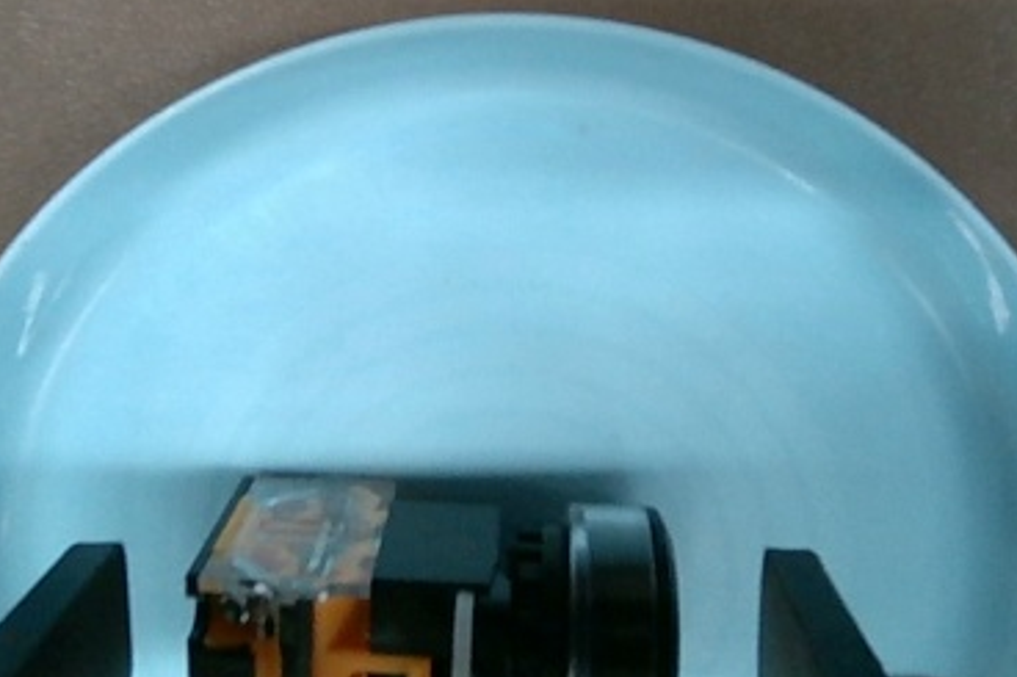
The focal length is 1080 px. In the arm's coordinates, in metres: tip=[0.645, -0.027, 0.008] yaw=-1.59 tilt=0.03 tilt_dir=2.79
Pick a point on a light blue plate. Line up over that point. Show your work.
Light blue plate: at (592, 258)
Where the gripper would land: (444, 607)
Offset right in the picture ≈ 0.024 m
Offset up in the picture ≈ 0.053 m
Picture right, in the arm's axes = (cos(yaw), sin(yaw)) = (cos(-1.59), sin(-1.59)) = (-0.019, -1.000)
Picture up, in the arm's axes = (-sin(yaw), cos(yaw)) = (1.000, -0.019)
Move = offset right × picture right + offset up × picture up = 0.024 × (-0.019, -1.000) + 0.053 × (1.000, -0.019) = (0.053, -0.025) m
Goal = tip + move = (0.645, -0.027) + (0.053, -0.025) = (0.698, -0.052) m
Length of the move = √(0.053² + (-0.025)²) = 0.059 m
Already lined up (within 0.02 m)? 0.059 ≥ 0.02, so no
